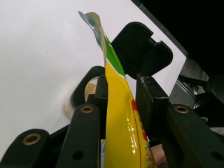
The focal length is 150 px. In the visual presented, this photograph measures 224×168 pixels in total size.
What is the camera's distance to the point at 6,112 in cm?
22.2

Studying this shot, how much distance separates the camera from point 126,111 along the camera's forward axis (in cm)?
8.3

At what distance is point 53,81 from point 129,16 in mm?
264

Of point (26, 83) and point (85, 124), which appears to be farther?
point (26, 83)

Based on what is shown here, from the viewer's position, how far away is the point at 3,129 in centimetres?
21.5

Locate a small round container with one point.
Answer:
(81,96)

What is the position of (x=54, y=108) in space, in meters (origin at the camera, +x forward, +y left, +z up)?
(0.255, 0.098, -0.042)

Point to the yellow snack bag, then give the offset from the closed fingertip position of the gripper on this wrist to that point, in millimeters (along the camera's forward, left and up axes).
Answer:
[120, 115], offset (-31, 4, -15)

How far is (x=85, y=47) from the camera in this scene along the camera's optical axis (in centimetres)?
31.5

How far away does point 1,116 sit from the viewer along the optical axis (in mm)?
218

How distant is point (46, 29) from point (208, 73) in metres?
1.432

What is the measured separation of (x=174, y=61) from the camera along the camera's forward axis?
431 millimetres

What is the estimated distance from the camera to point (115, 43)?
0.202 meters

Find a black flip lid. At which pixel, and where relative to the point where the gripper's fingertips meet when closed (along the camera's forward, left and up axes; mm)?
(140, 49), offset (81, -29, 46)

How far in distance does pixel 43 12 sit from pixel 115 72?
0.269 m

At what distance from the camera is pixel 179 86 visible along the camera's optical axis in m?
1.402

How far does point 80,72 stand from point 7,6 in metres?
0.173

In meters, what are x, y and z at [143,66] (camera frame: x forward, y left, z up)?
(0.210, -0.043, 0.024)

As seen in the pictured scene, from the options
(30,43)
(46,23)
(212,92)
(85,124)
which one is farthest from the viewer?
(212,92)

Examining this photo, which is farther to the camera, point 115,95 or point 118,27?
point 118,27
